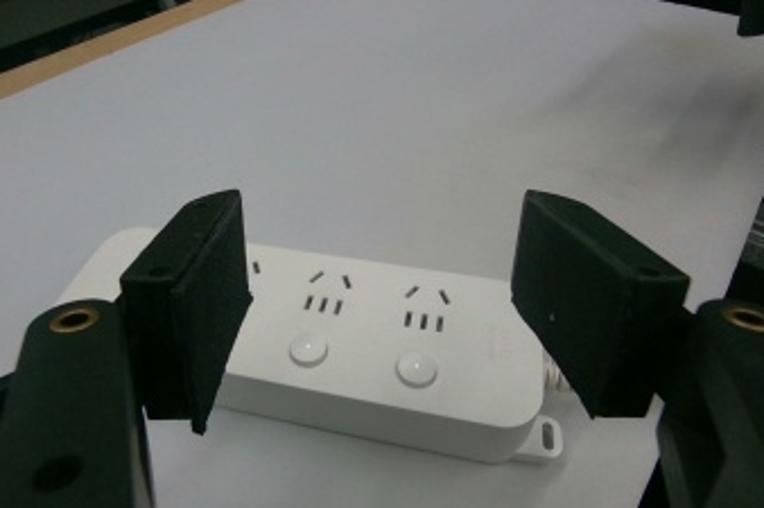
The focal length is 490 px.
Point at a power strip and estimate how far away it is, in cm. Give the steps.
Position in the image: (367, 355)
Endpoints: (385, 440), (419, 270)
Size in pixels = sqrt((419 - 385)**2 + (440 - 270)**2) = 173 px
Physical size ~ 7.2 cm
Depth = focal length * physical size / size in pixels = 490 * 7.2 / 173 = 20.4 cm
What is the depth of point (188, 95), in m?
0.400
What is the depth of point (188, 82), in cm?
41.7
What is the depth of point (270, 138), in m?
0.352
